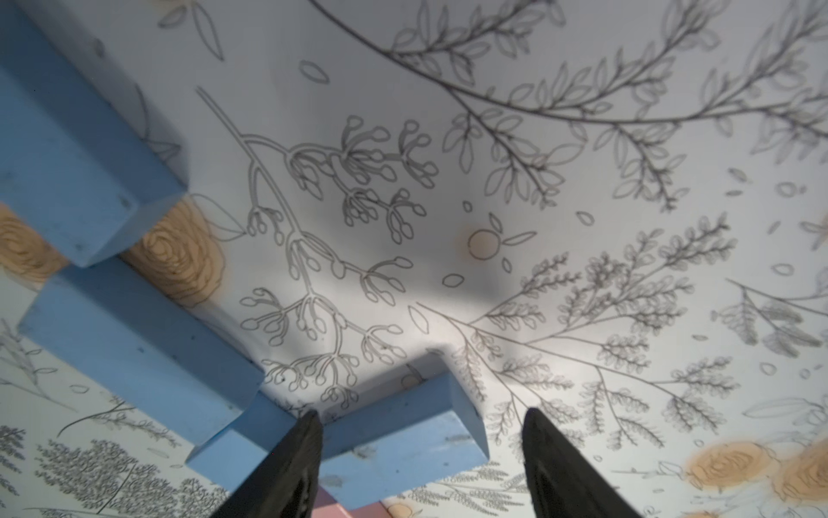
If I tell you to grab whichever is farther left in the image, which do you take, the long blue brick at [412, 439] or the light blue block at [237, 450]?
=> the light blue block
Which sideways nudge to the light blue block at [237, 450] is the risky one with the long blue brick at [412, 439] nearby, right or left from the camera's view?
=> right
